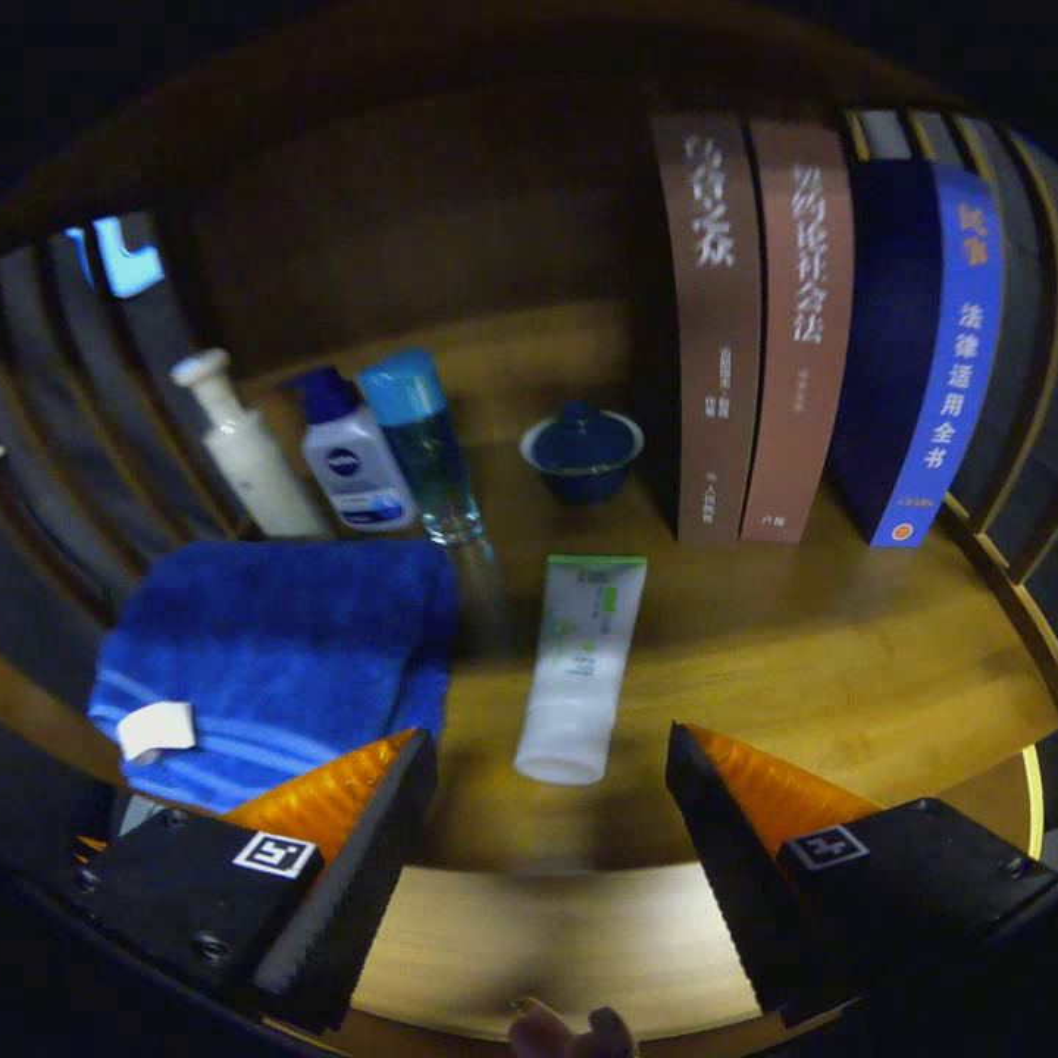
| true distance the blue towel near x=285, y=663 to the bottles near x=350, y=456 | 15.7 centimeters |
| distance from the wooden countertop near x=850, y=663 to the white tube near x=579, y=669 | 13.7 centimeters |
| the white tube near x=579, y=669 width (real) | 4.2 centimeters |
